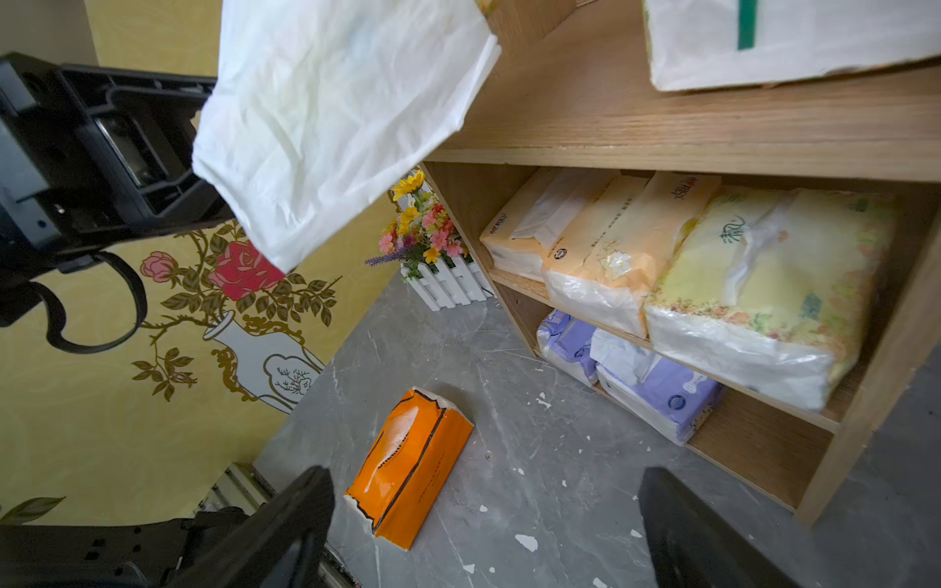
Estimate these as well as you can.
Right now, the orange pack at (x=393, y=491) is 335 mm from the gripper tips.
